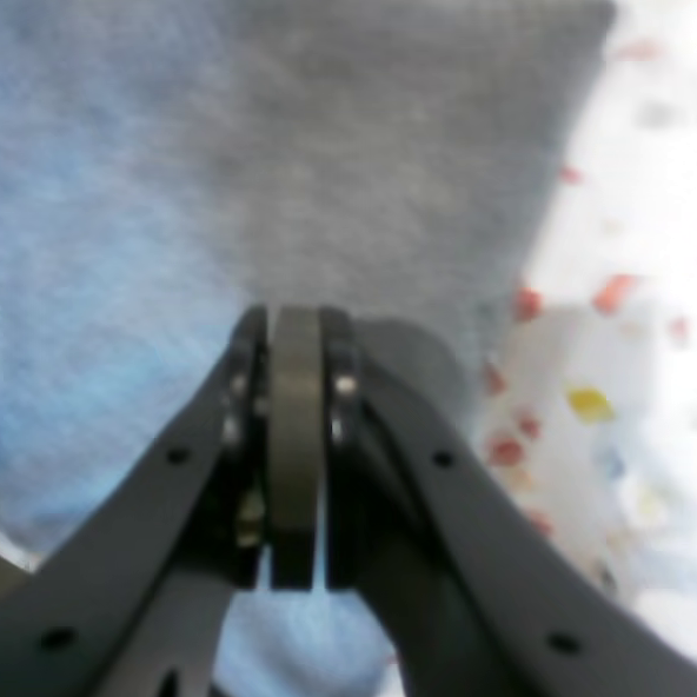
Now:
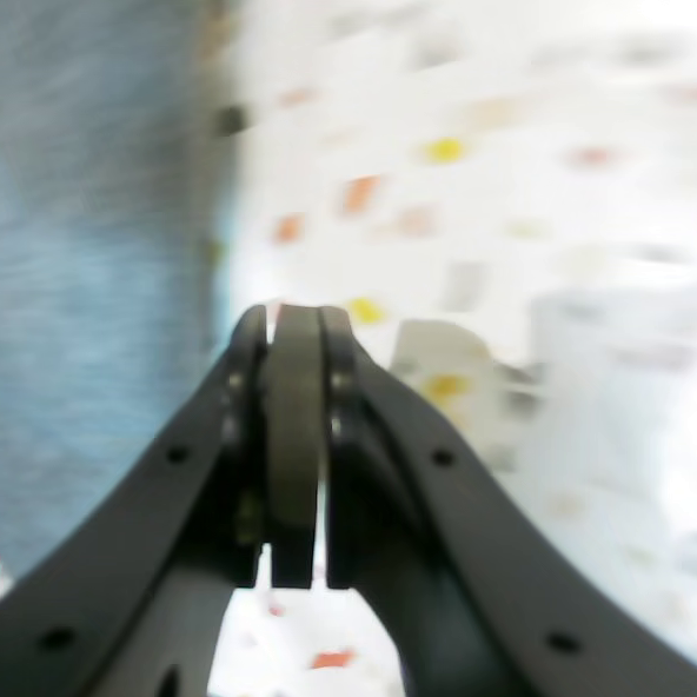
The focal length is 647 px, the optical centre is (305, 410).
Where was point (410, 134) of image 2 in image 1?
[696, 238]
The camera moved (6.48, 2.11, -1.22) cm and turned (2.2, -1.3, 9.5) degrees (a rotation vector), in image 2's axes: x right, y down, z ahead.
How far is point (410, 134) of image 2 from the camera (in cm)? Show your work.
Match in image 1: (696, 238)
Lens distortion: small
Without the rotation = (696, 238) rotated by (-2.2, 1.3, -9.5) degrees = (680, 199)
Disparity in x = 680 - 410 = 270 px
Pixels from centre = 680 - 305 = 375 px
Depth = (focal length · move right - pixels from centre · move ahead) / disparity = (647 · 6.48 - 375 · (-1.22)) / 270 = (4192.56 - (-457.5)) / 270 = 4650.06 / 270 = 17.2 cm
